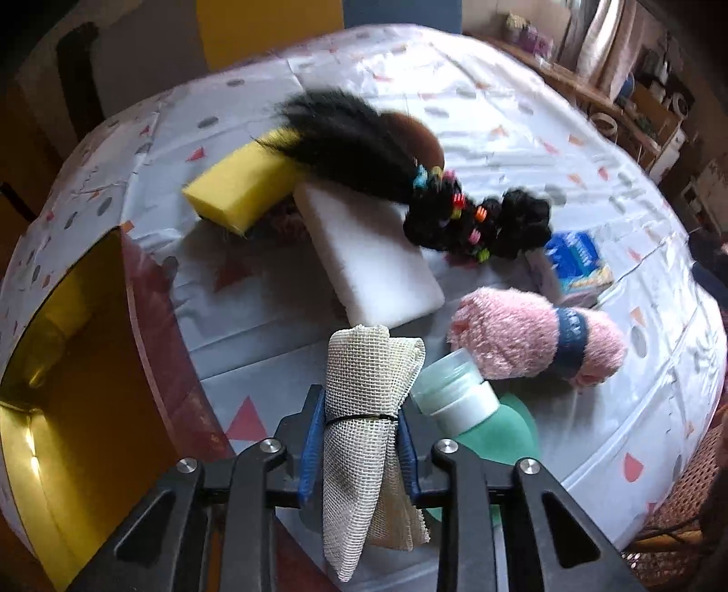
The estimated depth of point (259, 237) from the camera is 7.0 in.
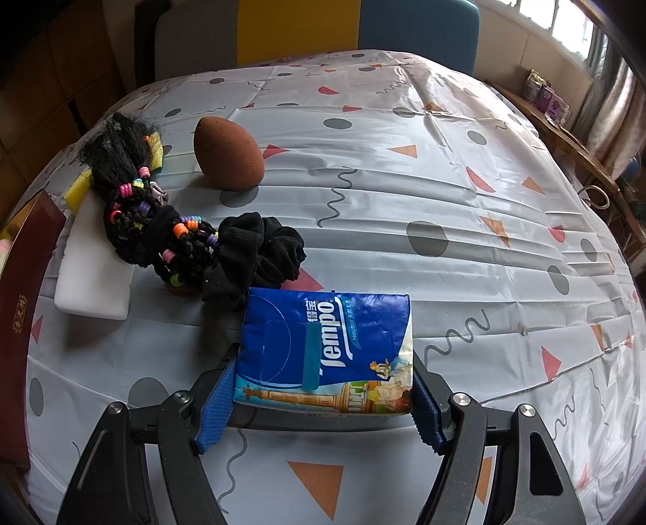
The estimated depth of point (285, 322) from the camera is 3.8 in.
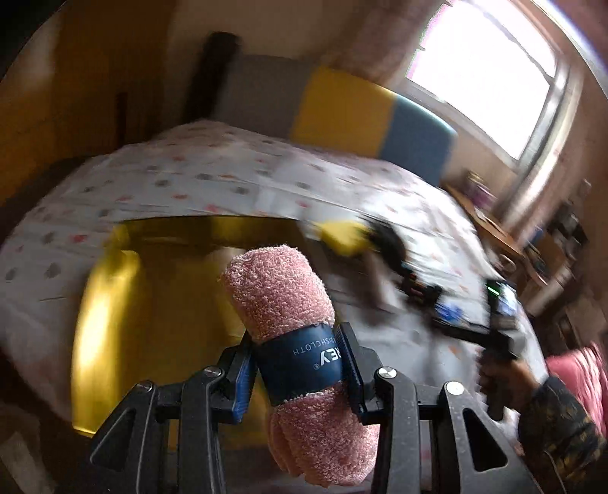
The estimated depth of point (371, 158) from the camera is 33.9 in.
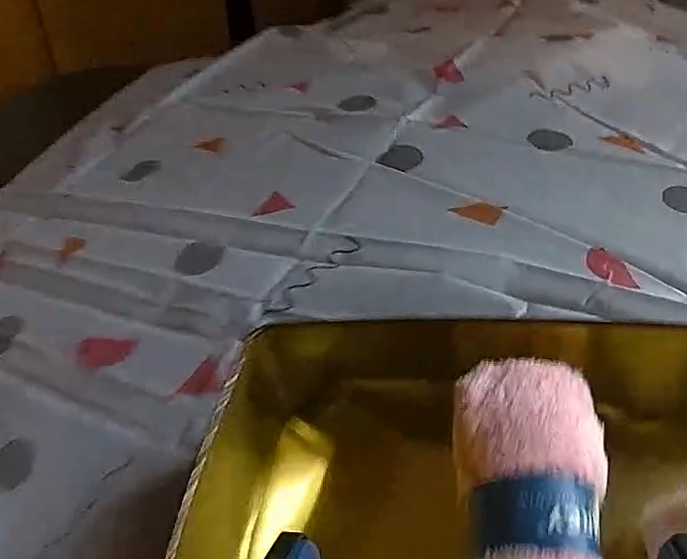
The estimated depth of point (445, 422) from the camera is 9.3 in.
